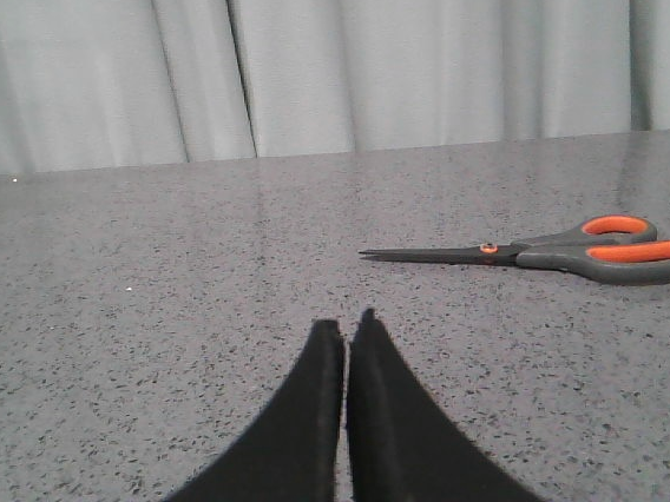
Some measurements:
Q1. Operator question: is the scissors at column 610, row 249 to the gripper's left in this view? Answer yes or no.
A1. No.

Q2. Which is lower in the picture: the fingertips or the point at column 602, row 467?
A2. The point at column 602, row 467.

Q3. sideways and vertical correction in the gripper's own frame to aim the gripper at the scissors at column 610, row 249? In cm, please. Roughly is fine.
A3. Right: 16 cm, then down: 8 cm.

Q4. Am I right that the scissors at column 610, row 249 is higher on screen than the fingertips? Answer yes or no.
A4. Yes.

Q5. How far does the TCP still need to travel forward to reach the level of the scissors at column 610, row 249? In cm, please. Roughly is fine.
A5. 21 cm.

